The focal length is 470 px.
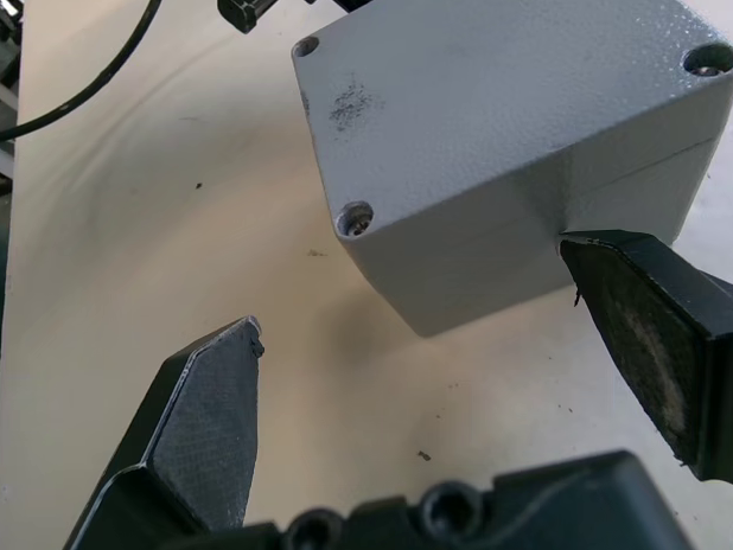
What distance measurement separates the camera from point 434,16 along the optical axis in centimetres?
10.5

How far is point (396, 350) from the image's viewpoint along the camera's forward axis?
128 mm

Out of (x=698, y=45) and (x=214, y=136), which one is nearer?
(x=698, y=45)

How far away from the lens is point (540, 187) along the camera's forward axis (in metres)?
0.09

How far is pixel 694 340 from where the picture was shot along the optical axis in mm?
62

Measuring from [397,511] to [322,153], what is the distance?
7.1 cm

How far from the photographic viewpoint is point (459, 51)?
0.10m

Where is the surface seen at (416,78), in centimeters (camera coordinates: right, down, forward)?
(1.1, -4.2, 9.9)

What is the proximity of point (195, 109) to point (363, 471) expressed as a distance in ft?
0.60

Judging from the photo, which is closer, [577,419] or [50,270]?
[577,419]

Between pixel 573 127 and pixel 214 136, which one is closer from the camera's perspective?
pixel 573 127

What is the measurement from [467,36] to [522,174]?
37mm

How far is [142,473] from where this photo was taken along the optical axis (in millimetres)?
64

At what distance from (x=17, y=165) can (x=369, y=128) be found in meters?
0.23

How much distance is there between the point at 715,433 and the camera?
64 millimetres

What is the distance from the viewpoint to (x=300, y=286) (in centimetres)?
14.5

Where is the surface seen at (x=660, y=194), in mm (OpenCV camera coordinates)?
(61, -17, 95)
